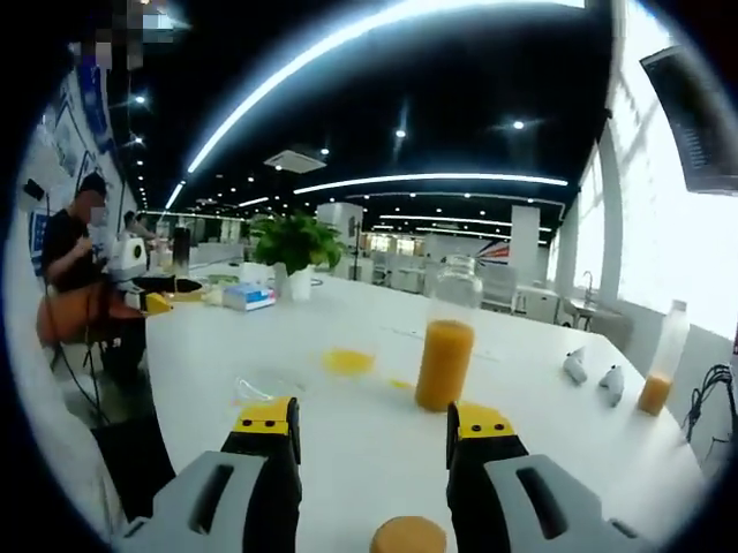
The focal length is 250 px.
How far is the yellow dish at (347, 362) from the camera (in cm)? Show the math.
Physical size ≈ 8.9 cm
Edges: (323, 359), (372, 366)
Size in pixels = √((372 − 323)² + (366 − 359)²) = 49 px
Distance from the camera = focal length × physical size ÷ size in pixels = 250 × 8.9 ÷ 49 = 45.4 cm
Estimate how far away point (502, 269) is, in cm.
268.5
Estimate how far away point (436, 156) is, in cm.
356.3
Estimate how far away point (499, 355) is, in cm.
51.5
